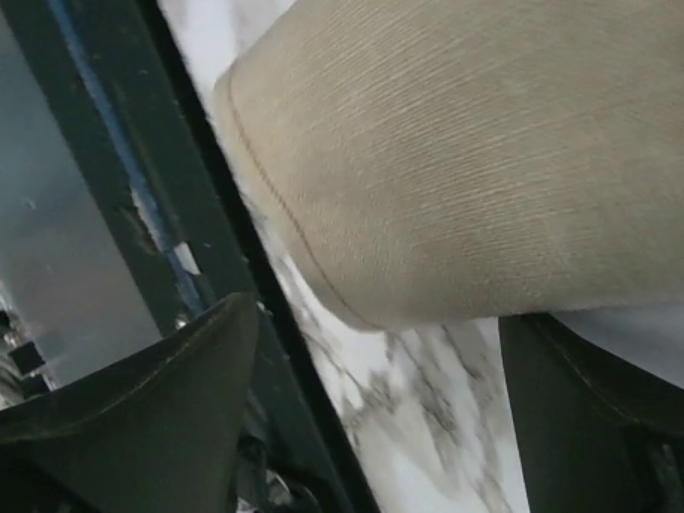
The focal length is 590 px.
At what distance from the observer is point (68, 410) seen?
0.085 metres

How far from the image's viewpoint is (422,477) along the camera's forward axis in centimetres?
22.5

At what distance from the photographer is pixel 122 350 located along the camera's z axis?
435 millimetres

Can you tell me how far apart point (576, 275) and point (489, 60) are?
0.137 ft

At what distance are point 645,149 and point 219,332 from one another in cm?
8.7

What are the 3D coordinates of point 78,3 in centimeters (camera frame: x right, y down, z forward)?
(-10.8, -10.4, 24.7)

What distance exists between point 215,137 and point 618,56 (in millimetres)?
163

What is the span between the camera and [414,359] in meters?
0.193

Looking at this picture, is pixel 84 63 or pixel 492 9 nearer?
pixel 492 9

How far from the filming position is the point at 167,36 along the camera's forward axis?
213 mm

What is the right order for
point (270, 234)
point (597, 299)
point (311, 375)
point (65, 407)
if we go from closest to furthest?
point (65, 407) → point (597, 299) → point (270, 234) → point (311, 375)

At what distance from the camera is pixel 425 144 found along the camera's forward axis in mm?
111

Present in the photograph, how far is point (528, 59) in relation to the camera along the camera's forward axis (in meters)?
0.093

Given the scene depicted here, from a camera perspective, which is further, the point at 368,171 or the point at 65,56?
the point at 65,56

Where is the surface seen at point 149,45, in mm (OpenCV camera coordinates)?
(-72, -79, 225)

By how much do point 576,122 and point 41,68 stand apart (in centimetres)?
28.9

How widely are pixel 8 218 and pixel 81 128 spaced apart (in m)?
0.248

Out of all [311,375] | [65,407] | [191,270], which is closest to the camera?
[65,407]

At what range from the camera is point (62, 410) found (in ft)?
0.278

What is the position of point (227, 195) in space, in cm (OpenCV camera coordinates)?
(-4.4, -2.4, 23.5)

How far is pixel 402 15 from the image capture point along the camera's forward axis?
0.103m

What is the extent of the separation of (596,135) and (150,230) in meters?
0.242

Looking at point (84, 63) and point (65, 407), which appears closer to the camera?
point (65, 407)
